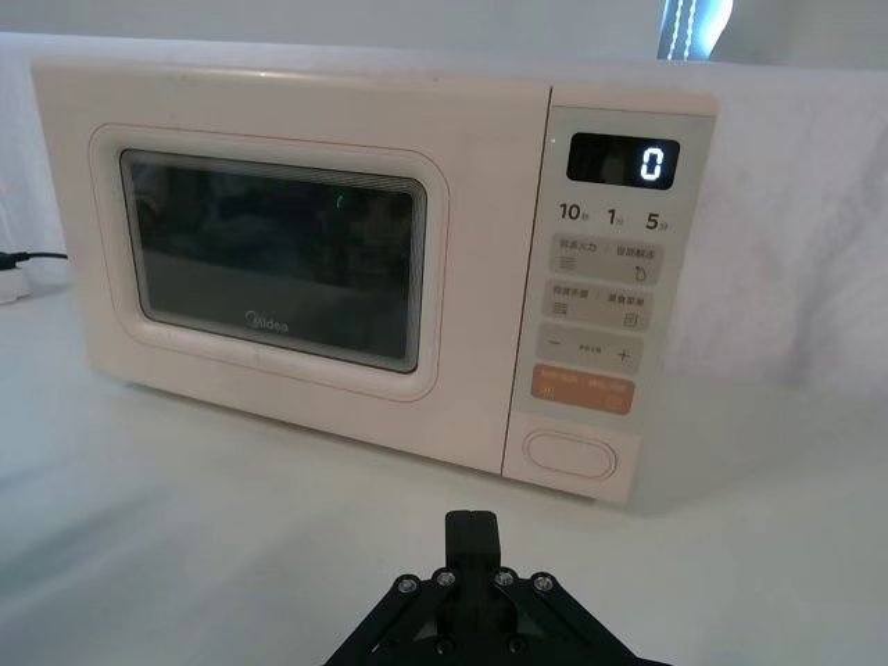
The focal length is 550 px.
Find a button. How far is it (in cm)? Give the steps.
Position in the image: (572, 453)
Opposite edges: (523, 444), (616, 464)
Size in pixels = sqrt((616 - 523)^2 + (464 - 444)^2) = 95 px
Real size ≈ 5.7 cm
Distance = focal length * real size / size in pixels = 550 * 5.7 / 95 = 33.0 cm
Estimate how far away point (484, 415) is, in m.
0.346
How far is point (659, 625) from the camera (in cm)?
27.6
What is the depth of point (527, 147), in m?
0.282
